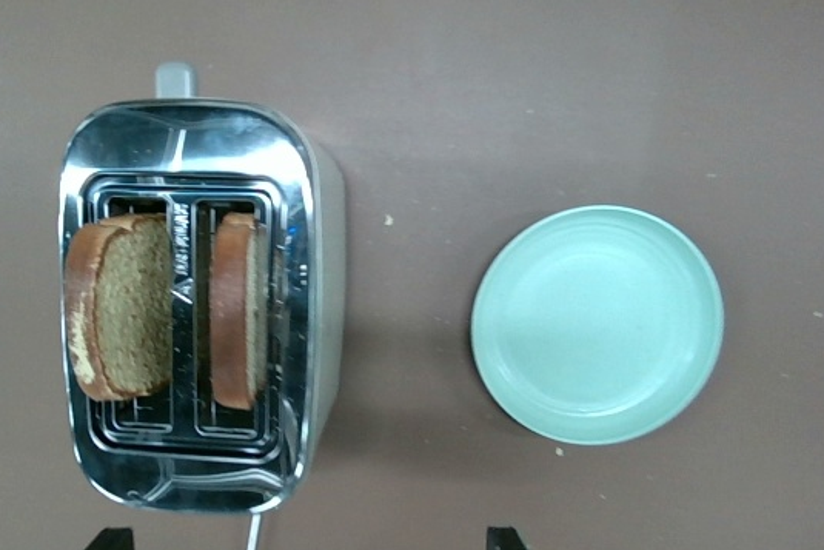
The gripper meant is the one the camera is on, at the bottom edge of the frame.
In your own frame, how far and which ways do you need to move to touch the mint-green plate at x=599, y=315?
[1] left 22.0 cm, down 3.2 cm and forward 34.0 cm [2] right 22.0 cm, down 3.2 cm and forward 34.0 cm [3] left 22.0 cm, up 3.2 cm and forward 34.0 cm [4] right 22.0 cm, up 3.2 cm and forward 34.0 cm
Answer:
4
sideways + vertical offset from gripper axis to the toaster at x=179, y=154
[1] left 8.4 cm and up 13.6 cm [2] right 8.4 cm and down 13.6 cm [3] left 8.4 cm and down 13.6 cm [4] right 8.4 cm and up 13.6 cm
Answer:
1
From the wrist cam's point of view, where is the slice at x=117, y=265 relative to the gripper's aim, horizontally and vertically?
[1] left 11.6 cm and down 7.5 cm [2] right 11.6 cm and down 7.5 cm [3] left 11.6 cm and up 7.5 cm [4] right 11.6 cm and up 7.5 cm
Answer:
3
